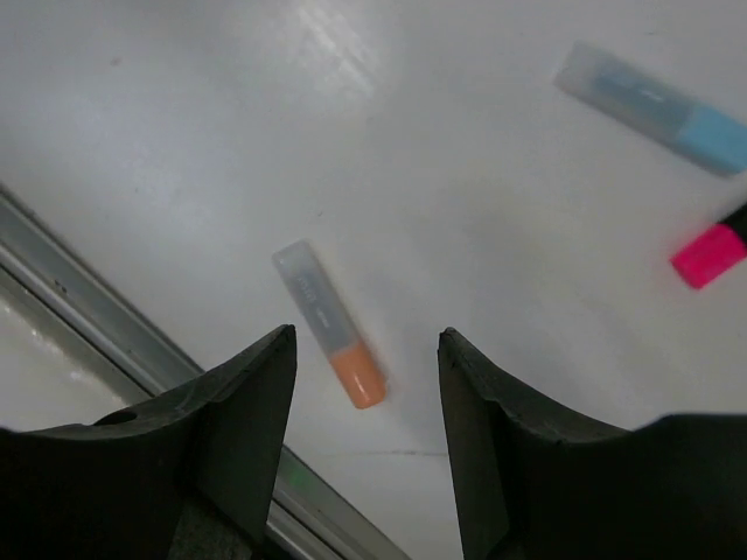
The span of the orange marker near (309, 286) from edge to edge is 25mm.
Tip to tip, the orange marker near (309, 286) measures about 116mm.
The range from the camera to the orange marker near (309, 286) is 295mm.
